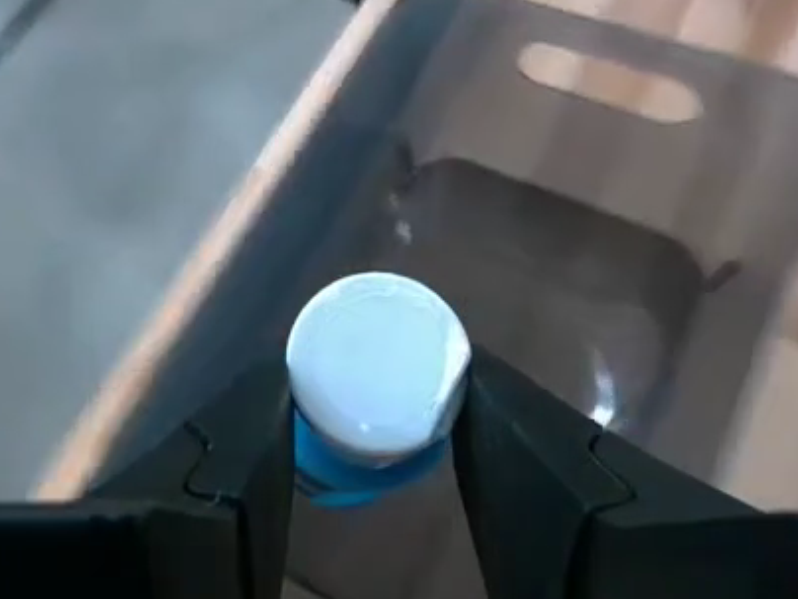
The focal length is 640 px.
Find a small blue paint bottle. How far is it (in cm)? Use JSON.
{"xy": [374, 388], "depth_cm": 8.9}
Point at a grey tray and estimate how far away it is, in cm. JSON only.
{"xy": [666, 210], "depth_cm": 24.8}
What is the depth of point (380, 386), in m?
0.089
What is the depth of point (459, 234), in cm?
25.8
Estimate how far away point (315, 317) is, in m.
0.094
